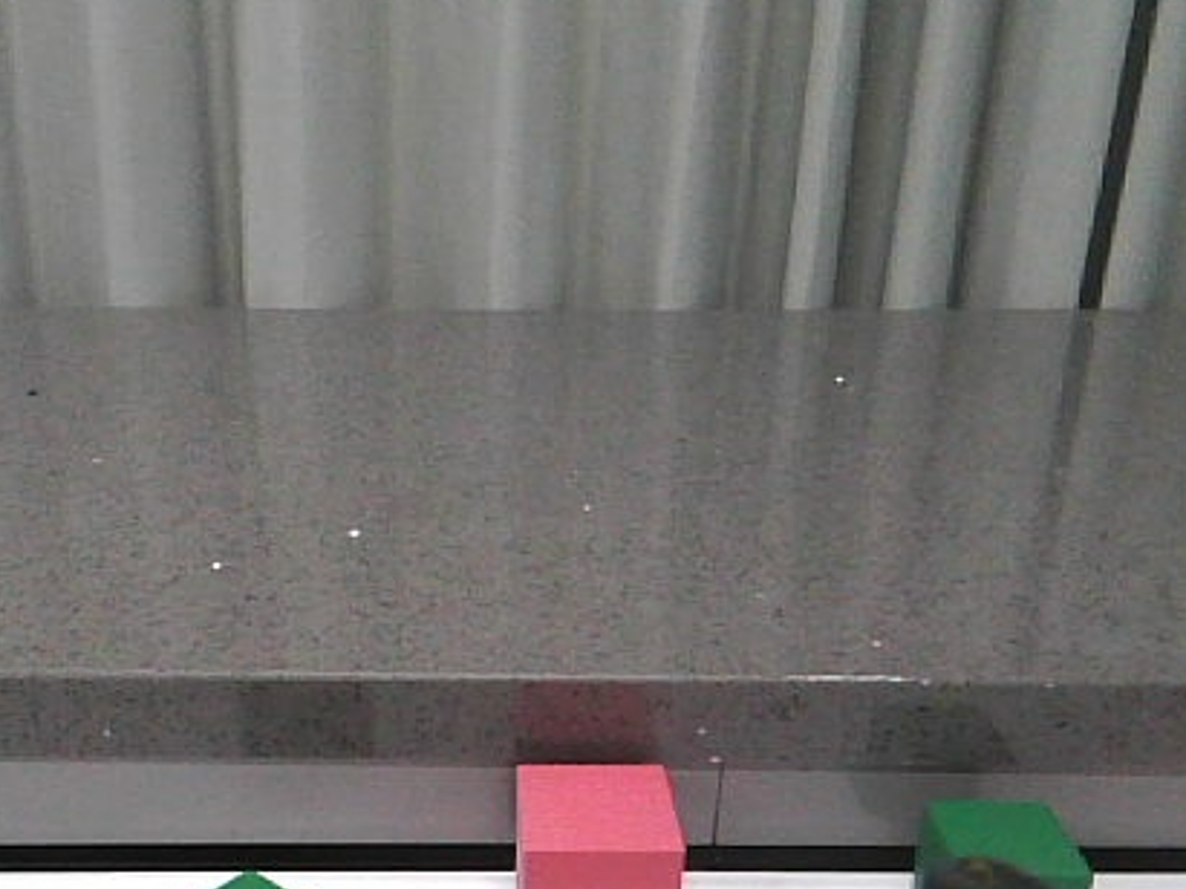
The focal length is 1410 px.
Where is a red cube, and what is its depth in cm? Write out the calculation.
Pixel: (595, 824)
Edge pixels: (517, 871), (682, 871)
Apparent size = 682 - 517 = 165 px
True size ≈ 6.0 cm
Depth = focal length · true size / apparent size = 1410 · 6.0 / 165 = 51.3 cm
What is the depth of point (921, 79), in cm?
104.9
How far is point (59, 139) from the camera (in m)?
1.095
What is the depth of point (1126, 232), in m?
1.087
